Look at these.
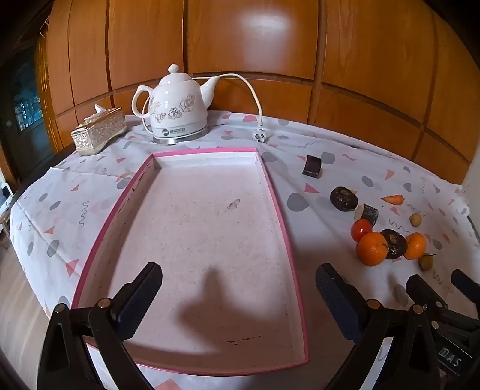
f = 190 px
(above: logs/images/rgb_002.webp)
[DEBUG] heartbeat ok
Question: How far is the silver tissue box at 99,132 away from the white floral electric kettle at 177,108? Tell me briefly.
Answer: That's roughly 11.0in.

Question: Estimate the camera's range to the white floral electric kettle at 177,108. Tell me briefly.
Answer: It's roughly 13.8in from the lens.

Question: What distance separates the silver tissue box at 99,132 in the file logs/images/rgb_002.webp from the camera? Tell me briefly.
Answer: It's 15.6in away.

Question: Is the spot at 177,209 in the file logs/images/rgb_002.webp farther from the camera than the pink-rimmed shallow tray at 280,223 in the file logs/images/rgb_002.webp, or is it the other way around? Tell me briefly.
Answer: The spot at 177,209 in the file logs/images/rgb_002.webp is deeper.

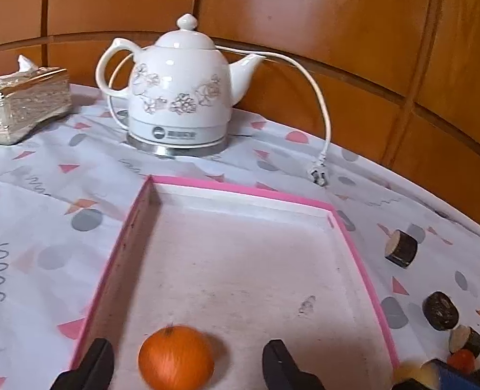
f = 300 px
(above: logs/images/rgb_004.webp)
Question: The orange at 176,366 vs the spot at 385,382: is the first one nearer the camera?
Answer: yes

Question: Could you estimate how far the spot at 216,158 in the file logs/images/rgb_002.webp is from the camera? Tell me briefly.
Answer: Its depth is about 11.9in.

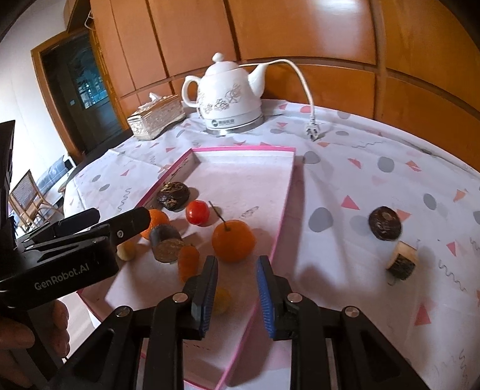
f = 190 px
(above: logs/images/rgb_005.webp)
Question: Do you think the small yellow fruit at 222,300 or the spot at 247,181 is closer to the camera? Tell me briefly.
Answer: Going with the small yellow fruit at 222,300.

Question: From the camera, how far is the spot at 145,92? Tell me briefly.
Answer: The depth is 33.2in.

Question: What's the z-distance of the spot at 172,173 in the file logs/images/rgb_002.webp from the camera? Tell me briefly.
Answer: 11.4in.

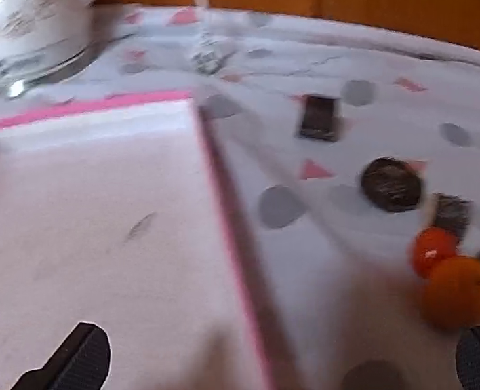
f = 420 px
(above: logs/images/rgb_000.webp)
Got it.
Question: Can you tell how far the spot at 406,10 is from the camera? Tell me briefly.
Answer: That's 18.5in.

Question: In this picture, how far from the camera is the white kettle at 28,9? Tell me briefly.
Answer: It's about 13.7in away.

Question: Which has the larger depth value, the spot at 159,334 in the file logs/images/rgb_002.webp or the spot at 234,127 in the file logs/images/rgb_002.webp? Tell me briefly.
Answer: The spot at 234,127 in the file logs/images/rgb_002.webp is the farther one.

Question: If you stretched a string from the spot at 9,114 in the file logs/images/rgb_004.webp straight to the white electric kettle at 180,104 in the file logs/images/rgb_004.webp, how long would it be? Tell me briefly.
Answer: That's roughly 10.8in.

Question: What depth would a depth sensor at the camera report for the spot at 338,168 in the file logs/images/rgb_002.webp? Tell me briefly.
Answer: It's 13.1in away.

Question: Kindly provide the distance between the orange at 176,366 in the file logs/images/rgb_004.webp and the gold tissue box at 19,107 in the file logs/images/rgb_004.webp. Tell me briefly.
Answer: I get 18.3in.

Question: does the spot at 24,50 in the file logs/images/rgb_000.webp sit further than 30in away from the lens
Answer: no

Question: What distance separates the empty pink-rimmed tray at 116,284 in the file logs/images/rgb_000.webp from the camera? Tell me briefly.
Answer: It's 8.2in away.

